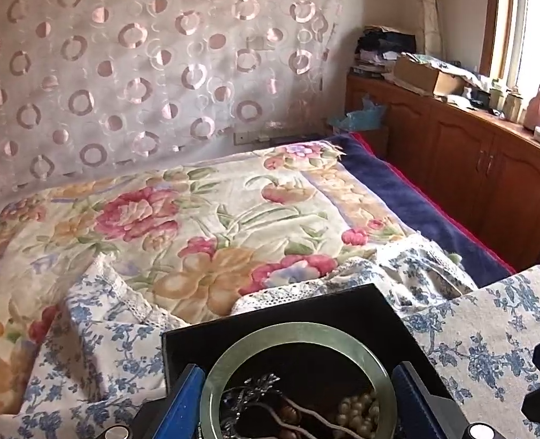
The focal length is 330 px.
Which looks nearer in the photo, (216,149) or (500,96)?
(500,96)

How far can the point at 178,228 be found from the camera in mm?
864

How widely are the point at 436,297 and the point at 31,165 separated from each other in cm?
204.9

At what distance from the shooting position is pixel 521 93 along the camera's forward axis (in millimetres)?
1232

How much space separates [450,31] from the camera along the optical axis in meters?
1.56

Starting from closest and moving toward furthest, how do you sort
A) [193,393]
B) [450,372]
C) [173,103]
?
[193,393]
[450,372]
[173,103]

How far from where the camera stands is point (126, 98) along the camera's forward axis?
1.63 m

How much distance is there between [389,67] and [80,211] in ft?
5.78

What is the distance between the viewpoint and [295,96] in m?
1.94

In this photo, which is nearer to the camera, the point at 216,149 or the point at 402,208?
the point at 402,208

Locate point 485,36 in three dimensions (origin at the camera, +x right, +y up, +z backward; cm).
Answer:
(114.2, 112.0, -135.3)

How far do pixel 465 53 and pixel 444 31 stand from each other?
0.708 ft

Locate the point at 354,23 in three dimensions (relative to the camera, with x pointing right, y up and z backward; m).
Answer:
(0.501, 1.309, -1.820)

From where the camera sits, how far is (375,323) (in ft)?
0.59

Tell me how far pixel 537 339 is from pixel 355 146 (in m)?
1.17

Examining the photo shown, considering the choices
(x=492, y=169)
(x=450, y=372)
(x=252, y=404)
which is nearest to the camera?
(x=252, y=404)

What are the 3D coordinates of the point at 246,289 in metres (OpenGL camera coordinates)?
(-0.047, -0.137, -0.638)

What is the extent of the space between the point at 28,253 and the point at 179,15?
4.642 feet

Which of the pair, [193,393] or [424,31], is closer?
[193,393]

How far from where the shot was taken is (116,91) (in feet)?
5.19

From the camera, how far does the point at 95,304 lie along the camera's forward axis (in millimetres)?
570

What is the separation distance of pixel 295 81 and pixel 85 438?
202.0 centimetres

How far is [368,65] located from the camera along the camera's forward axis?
1.88 m
